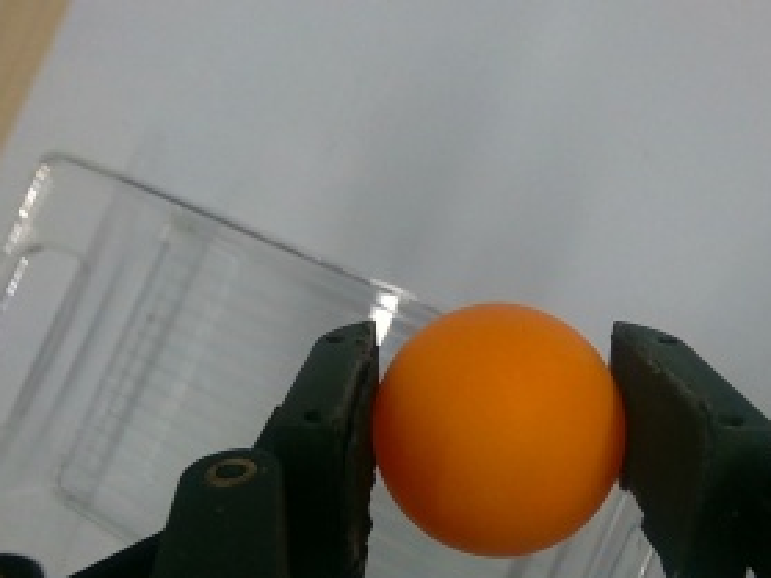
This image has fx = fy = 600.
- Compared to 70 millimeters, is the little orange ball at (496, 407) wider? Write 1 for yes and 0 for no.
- 0
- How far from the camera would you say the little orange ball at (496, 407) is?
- 73 millimeters
